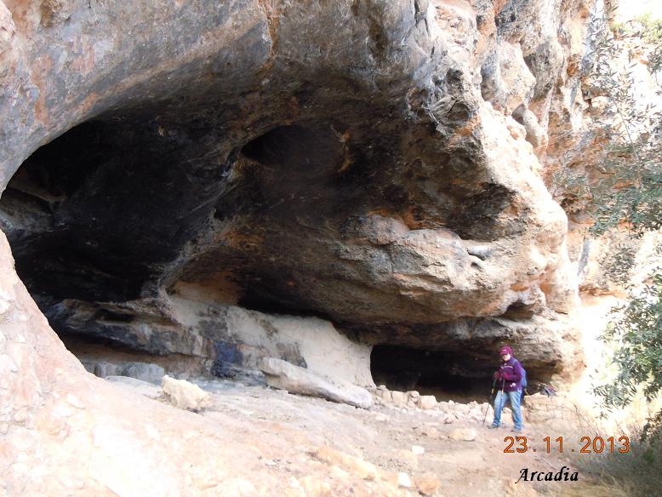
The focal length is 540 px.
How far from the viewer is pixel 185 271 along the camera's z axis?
649 centimetres

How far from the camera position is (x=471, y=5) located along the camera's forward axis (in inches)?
249

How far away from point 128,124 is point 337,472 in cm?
293

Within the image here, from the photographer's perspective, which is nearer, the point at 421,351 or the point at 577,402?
the point at 577,402

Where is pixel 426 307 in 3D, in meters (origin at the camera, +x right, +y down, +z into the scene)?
(1.28, 0.79, 7.18)

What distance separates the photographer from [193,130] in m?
4.30

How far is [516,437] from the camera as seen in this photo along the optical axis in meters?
5.27

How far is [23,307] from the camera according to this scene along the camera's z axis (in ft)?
6.94

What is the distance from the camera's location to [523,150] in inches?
279

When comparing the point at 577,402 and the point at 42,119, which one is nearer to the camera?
the point at 42,119

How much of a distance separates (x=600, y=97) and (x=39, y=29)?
33.4 feet

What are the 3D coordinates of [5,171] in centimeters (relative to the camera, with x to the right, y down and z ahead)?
(-151, -36, 251)

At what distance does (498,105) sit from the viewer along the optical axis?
7117mm

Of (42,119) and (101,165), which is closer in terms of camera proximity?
(42,119)

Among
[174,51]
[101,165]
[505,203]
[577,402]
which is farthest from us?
[577,402]

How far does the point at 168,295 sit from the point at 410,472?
3.94 metres

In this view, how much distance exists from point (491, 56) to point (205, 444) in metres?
6.19

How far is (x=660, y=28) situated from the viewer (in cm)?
762

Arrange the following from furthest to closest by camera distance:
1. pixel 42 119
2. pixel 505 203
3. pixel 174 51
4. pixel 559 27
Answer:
pixel 559 27
pixel 505 203
pixel 174 51
pixel 42 119

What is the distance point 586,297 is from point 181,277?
29.9 feet

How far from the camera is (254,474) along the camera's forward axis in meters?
2.17

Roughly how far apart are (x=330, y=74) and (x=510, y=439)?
3715 millimetres

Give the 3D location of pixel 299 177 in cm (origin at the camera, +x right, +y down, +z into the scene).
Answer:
(-33, -74, 557)
